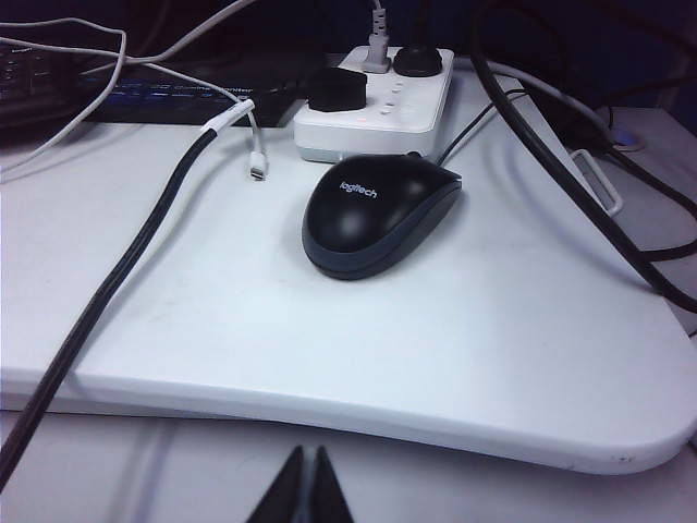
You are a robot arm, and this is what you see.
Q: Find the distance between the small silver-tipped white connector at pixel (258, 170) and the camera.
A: 30.9 centimetres
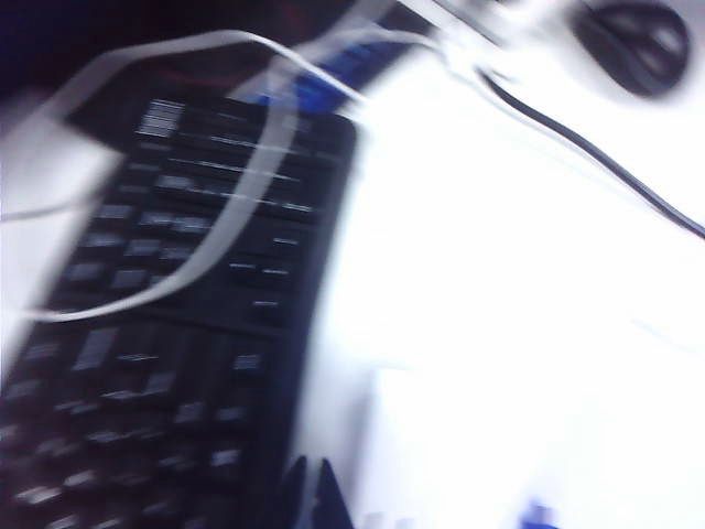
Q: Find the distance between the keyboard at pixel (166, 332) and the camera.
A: 24.3 centimetres
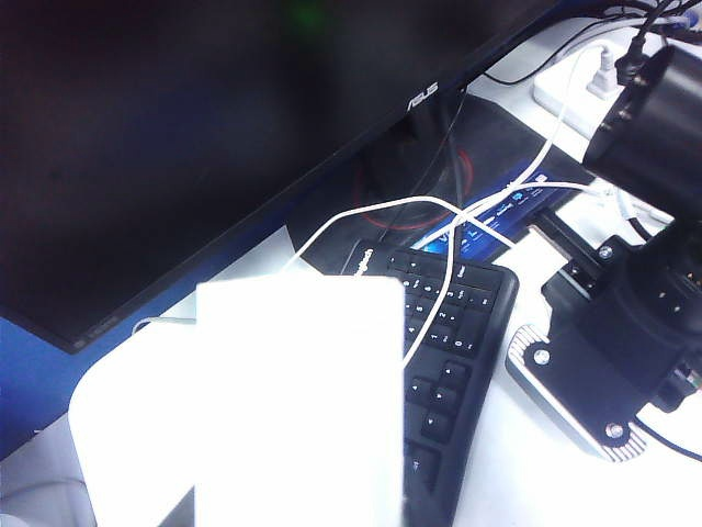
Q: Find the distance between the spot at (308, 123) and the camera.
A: 33.3 centimetres
